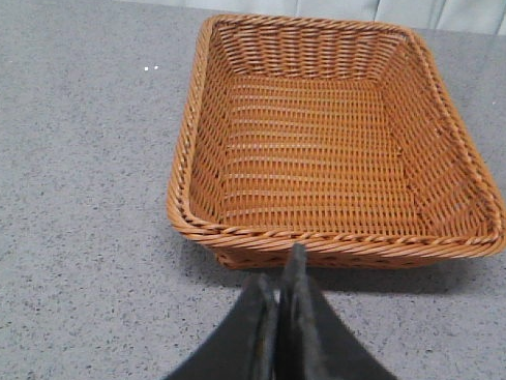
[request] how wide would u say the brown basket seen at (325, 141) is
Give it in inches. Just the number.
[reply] 9.5
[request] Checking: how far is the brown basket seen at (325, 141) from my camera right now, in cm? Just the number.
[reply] 50.2
